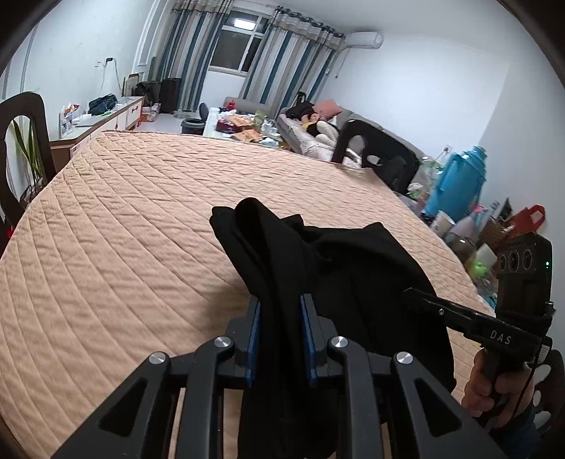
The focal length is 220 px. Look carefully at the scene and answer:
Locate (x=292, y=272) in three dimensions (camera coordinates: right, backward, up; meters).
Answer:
(0.008, -0.132, -0.018)

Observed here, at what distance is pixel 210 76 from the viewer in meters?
2.87

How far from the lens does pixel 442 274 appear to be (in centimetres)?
40.4

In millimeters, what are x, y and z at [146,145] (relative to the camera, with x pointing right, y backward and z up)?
(-283, -367, 209)

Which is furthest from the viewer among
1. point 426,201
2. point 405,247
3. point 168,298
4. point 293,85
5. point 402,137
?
point 293,85

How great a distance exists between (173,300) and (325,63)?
15.260 feet

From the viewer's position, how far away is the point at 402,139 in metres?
2.11

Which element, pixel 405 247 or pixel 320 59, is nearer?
pixel 405 247

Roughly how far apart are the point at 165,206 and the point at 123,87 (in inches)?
120.13

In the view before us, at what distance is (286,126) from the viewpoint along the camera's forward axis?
2.70 metres

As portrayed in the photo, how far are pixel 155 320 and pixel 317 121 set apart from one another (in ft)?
9.92

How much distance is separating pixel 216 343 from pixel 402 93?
334.3 centimetres

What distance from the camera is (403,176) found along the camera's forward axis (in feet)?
2.51

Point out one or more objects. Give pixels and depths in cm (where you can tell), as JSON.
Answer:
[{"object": "tan quilted table cover", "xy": [134, 219], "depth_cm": 22.5}, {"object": "black pants", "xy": [338, 268]}, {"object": "blue thermos", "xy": [459, 184], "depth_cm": 54.6}]

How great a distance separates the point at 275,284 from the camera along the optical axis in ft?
0.40

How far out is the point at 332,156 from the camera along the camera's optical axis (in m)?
0.65

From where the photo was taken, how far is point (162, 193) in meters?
0.28

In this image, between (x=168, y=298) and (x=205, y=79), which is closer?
(x=168, y=298)
